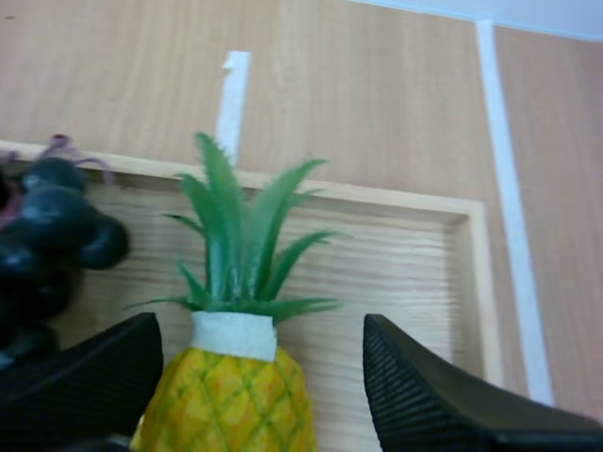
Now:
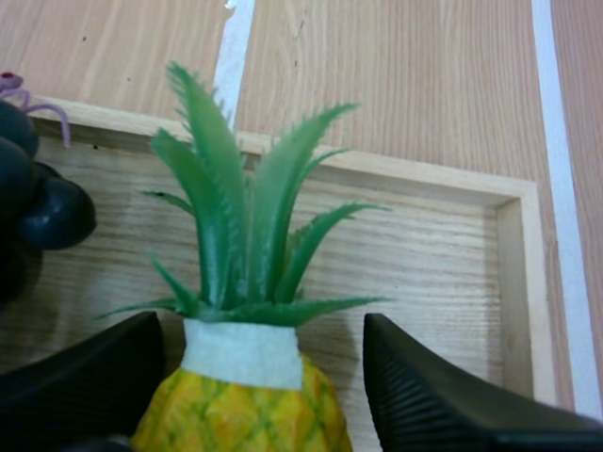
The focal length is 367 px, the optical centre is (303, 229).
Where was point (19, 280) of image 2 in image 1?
[69, 295]
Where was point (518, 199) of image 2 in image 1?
[468, 216]
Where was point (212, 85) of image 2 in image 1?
[215, 133]
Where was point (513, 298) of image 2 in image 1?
[467, 297]
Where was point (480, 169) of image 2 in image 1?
[440, 192]
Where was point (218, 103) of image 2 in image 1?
[220, 146]
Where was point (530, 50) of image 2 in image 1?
[480, 91]
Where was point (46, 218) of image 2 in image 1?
[96, 246]
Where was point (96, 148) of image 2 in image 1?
[124, 188]
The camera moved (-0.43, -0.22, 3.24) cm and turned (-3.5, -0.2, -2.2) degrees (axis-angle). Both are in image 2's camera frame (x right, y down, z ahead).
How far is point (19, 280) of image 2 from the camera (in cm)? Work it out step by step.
In image 1: (69, 295)
Lens distortion: small
Corrected for the turn = (69, 295) rotated by (3.5, 0.2, 2.2) degrees = (71, 263)
Shift in x = 71 − 19 = 52 px
Pixels from centre = 71 − 303 = -232 px
Depth = (focal length × move right − pixels from centre × move ahead) ÷ shift = (367 × (-0.43) − (-232) × 3.24) ÷ 52 = (-157.81 − (-751.68)) ÷ 52 = 593.87 ÷ 52 = 11.4 cm
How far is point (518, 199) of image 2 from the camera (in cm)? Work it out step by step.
In image 1: (468, 216)
Lens distortion: small
Corrected for the turn = (468, 216) rotated by (3.5, 0.2, 2.2) degrees = (471, 200)
Shift in x = 471 − 518 = -47 px
Pixels from centre = 471 − 303 = 168 px
Depth = (focal length × move right − pixels from centre × move ahead) ÷ shift = (367 × (-0.43) − 168 × 3.24) ÷ (-47) = (-157.81 − 544.32) ÷ (-47) = -702.13 ÷ (-47) = 14.9 cm
